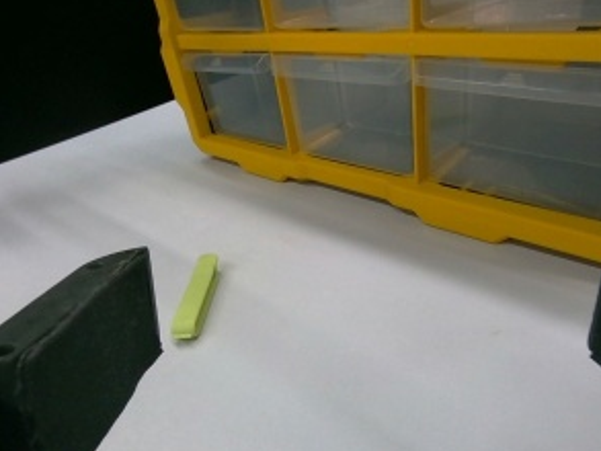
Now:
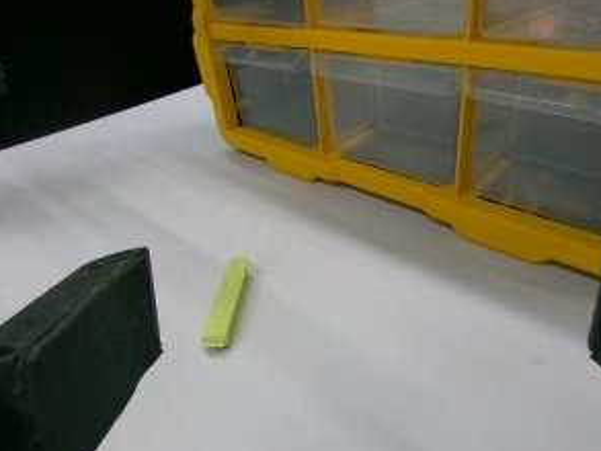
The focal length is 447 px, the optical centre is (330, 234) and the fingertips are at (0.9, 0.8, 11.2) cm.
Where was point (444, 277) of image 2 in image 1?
[407, 261]
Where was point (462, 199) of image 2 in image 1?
[423, 187]
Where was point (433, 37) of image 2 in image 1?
[383, 32]
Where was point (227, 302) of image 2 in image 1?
[196, 296]
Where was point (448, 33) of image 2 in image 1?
[398, 27]
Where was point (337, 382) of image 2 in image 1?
[302, 364]
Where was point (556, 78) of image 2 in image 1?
[494, 61]
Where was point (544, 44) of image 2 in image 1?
[483, 30]
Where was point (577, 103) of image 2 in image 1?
[514, 83]
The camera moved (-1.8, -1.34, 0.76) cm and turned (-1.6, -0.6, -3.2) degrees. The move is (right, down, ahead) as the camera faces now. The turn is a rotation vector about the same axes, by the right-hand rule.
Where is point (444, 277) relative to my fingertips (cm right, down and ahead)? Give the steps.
Match in image 1: (407, 261)
Lens distortion: small
Corrected for the turn = (407, 261) rotated by (1.6, 0.6, 3.2) degrees = (410, 253)
Parallax in x = 410 - 444 = -34 px
Pixels from centre = 410 - 330 = 80 px
Depth = (focal length * move right - pixels from centre * move ahead) / parallax = (447 * (-1.8) - 80 * 0.76) / (-34) = (-804.6 - 60.8) / (-34) = -865.4 / (-34) = 25.5 cm
Right of the camera = (x - centre x) * depth / focal length = (444 - 330) * 25.5 / 447 = 6.5 cm
Down from the camera = (y - centre y) * depth / focal length = (277 - 234) * 25.5 / 447 = 2.5 cm
From the fingertips = (right, down, depth) - fingertips = (6.5, 2.5, 25.5) - (0.9, 0.8, 11.2) = (5.6, 1.7, 14.3) cm
Is that point where the fingertips would close? no
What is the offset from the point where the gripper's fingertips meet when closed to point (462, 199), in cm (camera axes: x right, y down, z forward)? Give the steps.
Match in image 1: (423, 187)
Lens distortion: small
Corrected for the turn = (423, 187) rotated by (1.6, 0.6, 3.2) degrees = (431, 180)
Parallax in x = 431 - 462 = -31 px
Pixels from centre = 431 - 330 = 101 px
Depth = (focal length * move right - pixels from centre * move ahead) / parallax = (447 * (-1.8) - 101 * 0.76) / (-31) = (-804.6 - 76.76) / (-31) = -881.36 / (-31) = 28.4 cm
Right of the camera = (x - centre x) * depth / focal length = (462 - 330) * 28.4 / 447 = 8.4 cm
Down from the camera = (y - centre y) * depth / focal length = (199 - 234) * 28.4 / 447 = -2.2 cm
From the fingertips = (right, down, depth) - fingertips = (8.4, -2.2, 28.4) - (0.9, 0.8, 11.2) = (7.5, -3.0, 17.2) cm
Is that point where the fingertips would close? no
